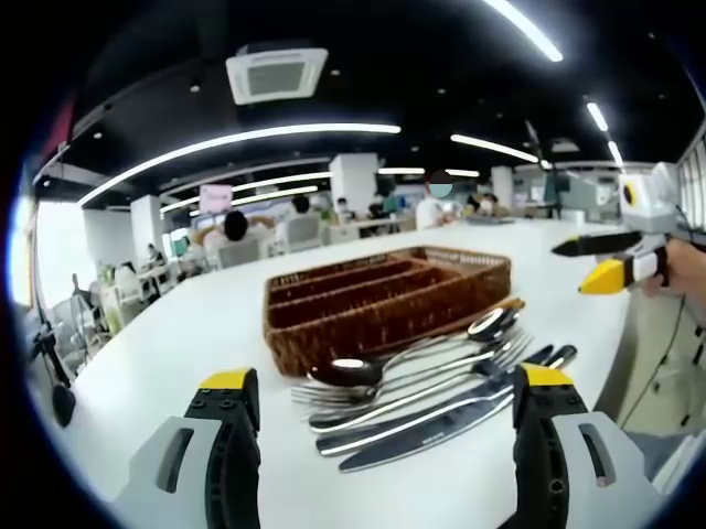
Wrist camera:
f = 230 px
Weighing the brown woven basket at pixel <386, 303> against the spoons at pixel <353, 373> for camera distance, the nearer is the spoons.
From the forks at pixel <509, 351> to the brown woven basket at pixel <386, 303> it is 13.0 centimetres.
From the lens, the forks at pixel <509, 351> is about 18.6 centimetres away.
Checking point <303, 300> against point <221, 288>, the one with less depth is point <303, 300>.
